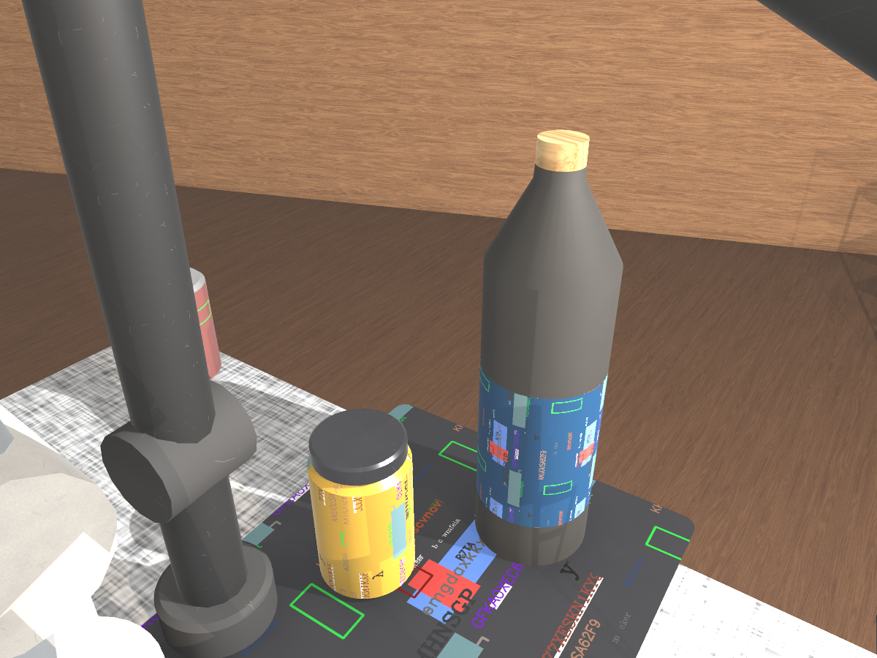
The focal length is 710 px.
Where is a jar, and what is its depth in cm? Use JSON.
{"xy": [362, 502], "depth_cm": 45.4}
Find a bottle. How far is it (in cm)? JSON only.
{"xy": [544, 359], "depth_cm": 43.9}
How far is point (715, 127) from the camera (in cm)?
250.0
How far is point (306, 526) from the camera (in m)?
0.568
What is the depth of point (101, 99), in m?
0.293
